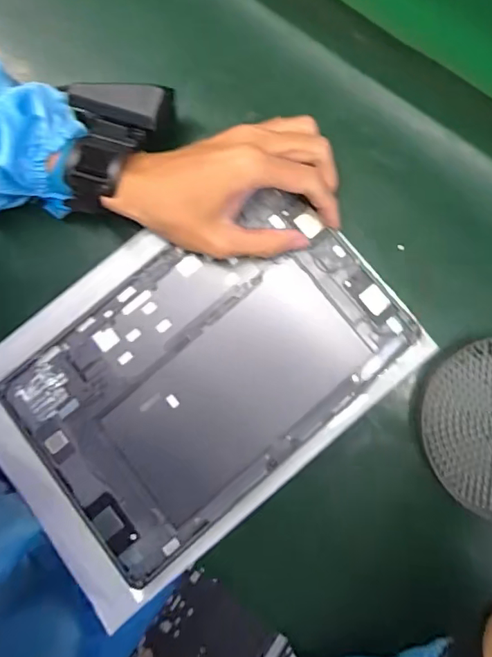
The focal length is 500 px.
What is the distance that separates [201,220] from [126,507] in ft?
0.66

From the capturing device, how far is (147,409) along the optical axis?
1.234ft

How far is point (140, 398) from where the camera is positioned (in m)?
0.38

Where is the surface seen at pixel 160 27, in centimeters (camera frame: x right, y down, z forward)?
(-7.2, -25.5, 38.8)

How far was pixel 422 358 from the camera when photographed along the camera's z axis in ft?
1.16

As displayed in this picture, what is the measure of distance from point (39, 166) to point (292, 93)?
196mm

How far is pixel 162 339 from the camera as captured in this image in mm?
372

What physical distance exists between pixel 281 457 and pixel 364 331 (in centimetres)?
10.2

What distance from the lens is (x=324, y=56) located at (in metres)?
0.36

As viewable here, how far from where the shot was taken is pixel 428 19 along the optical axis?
1.217 feet

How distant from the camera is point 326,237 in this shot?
1.176 feet

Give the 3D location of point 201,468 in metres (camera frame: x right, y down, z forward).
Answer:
(-0.028, 0.090, 0.374)

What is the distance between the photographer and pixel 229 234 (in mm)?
330

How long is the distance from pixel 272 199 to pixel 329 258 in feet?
0.20

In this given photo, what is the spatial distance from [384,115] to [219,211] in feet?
0.51

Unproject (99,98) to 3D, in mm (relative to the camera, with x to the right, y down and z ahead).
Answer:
(-100, -159, 327)

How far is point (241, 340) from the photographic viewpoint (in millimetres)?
367

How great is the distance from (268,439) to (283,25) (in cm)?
31.2
